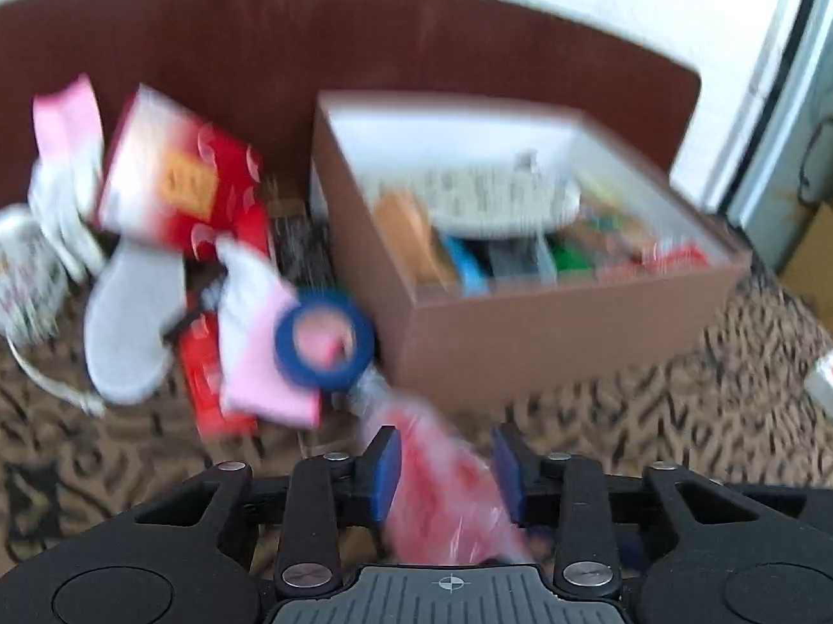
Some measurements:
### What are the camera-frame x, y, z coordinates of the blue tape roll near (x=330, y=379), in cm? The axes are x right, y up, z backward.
(-6.3, -3.1, -25.1)

